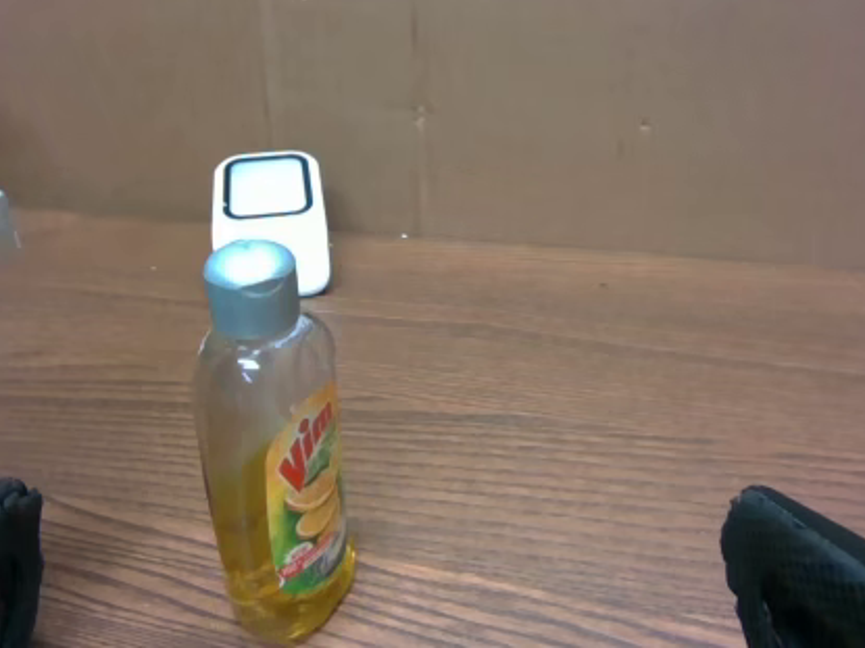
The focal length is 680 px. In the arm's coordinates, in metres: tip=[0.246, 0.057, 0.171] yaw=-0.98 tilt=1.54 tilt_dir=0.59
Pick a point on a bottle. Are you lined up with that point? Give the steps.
Bottle: pixel (267, 401)
Going straight down, the gripper lands: below the picture
Error right in the picture ≈ -0.049 m
Error up in the picture ≈ 0.119 m
Picture right, in the arm's axes = (cos(yaw), sin(yaw)) = (cos(-0.98), sin(-0.98)) = (0.557, -0.830)
Picture up, in the arm's axes = (-sin(yaw), cos(yaw)) = (0.830, 0.557)
Move = error right · picture right + error up · picture up = -0.049 · (0.557, -0.830) + 0.119 · (0.830, 0.557) = (0.071, 0.107) m
Goal = tip + move = (0.246, 0.057) + (0.071, 0.107) = (0.317, 0.164) m
Length of the move = √(0.071² + 0.107²) = 0.128 m
Lined up (within 0.02 m)? 0.128 ≥ 0.02, so no
